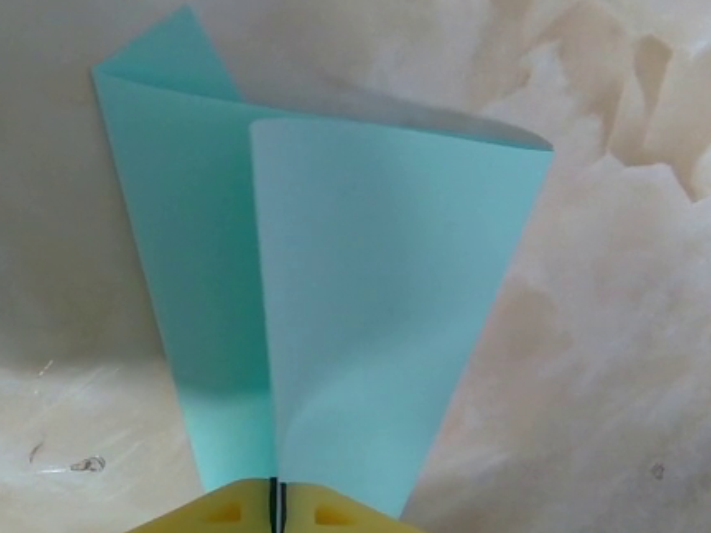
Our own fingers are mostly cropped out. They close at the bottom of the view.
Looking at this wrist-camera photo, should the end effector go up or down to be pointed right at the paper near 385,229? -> Move up in the image.
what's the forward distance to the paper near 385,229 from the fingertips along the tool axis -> Something like 0.031 metres.
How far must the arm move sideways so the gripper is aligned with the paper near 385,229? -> 0.018 metres to the right to line up with the paper near 385,229.
